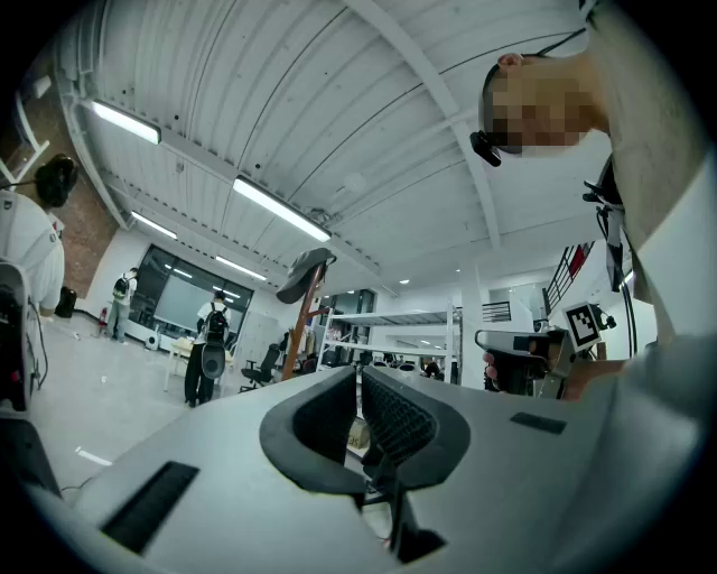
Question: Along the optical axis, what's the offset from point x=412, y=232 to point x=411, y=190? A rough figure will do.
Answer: -0.6 m

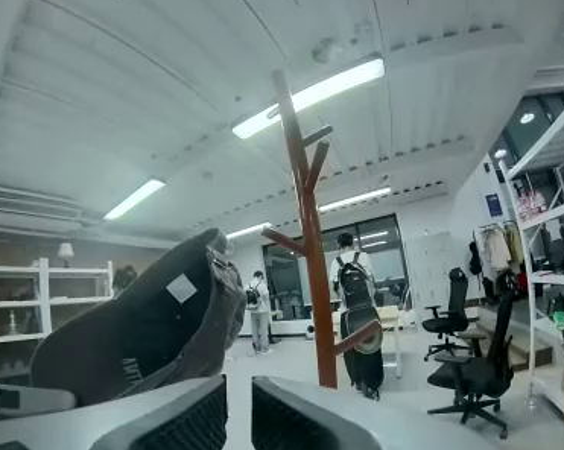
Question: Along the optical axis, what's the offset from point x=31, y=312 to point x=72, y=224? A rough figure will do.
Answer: 0.8 m

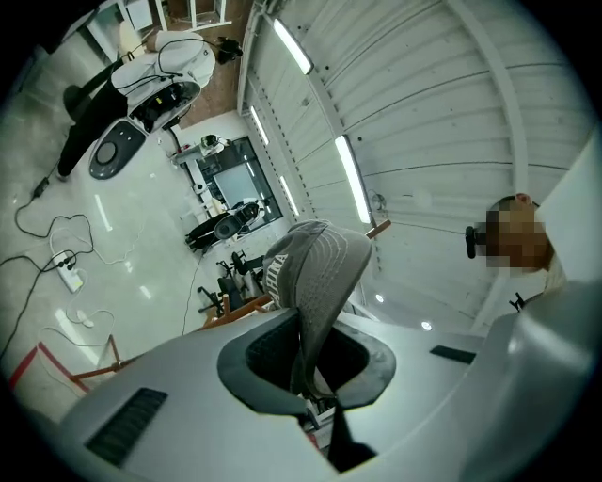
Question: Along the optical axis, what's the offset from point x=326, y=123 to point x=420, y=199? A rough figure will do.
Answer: -0.8 m

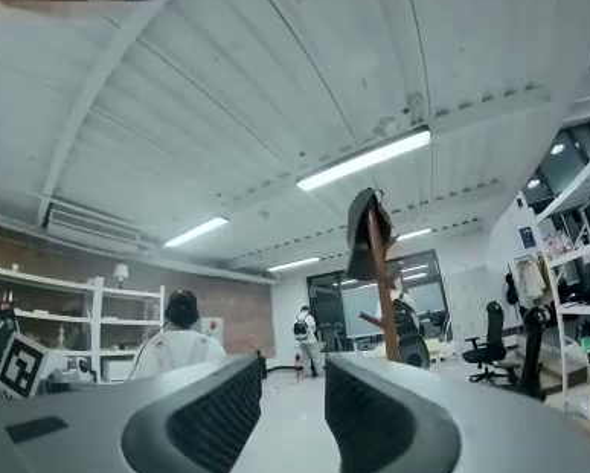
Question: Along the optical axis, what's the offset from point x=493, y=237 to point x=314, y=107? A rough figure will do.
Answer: -2.5 m

